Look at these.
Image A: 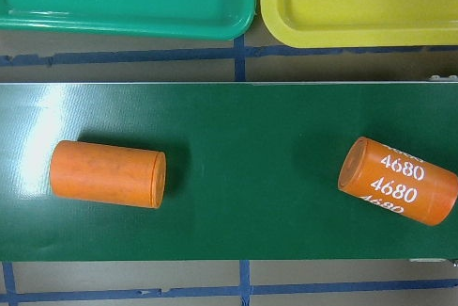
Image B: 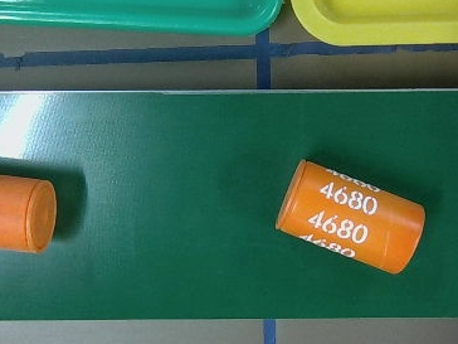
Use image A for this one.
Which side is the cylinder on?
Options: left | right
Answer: right
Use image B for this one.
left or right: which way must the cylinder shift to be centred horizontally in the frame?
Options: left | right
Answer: left
